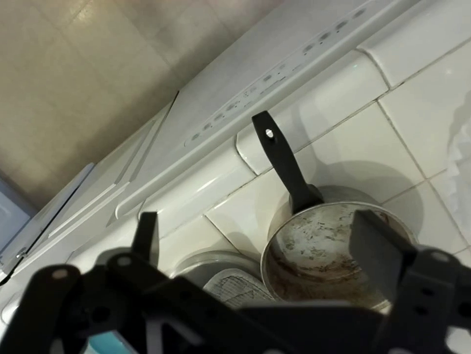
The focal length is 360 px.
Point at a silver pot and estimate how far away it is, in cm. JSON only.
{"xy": [310, 268], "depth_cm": 45.3}
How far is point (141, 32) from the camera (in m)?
1.233
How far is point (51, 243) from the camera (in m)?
0.744
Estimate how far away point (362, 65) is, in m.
0.340
